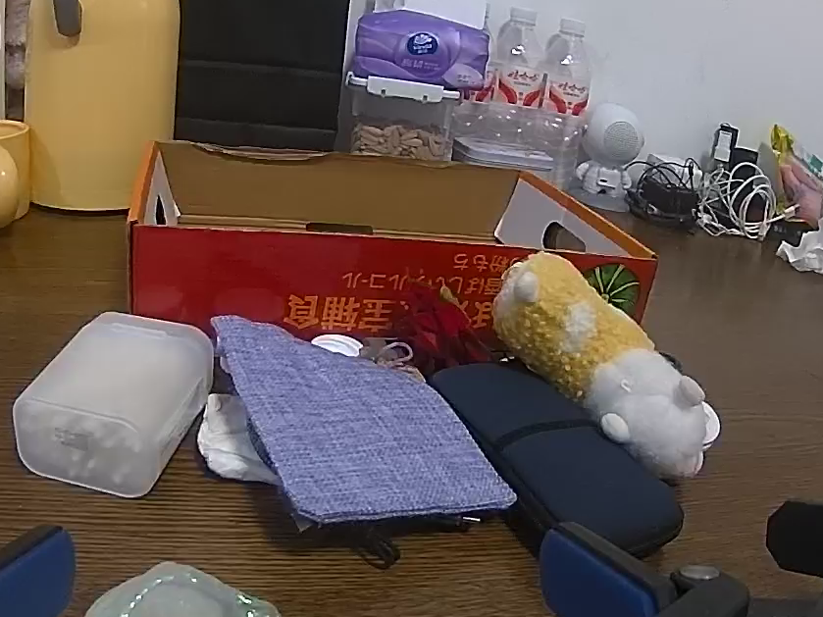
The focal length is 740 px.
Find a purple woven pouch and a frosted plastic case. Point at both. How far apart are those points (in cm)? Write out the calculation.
Purple woven pouch: pixel (364, 431), depth ≈ 29.9 cm
Frosted plastic case: pixel (114, 406), depth ≈ 28.6 cm
Offset across the image ≈ 10.1 cm
Depth offset = 29.9 - 28.6 = 1.3 cm
Total distance = √(offset across the image² + depth offset²) = √(10.1² + 1.3²) = 10.2 cm
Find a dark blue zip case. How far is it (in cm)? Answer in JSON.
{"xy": [560, 455], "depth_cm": 30.4}
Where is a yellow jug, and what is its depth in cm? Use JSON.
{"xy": [104, 58], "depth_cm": 56.1}
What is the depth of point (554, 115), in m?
0.825
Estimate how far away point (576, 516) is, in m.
0.272
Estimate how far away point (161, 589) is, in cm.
17.2
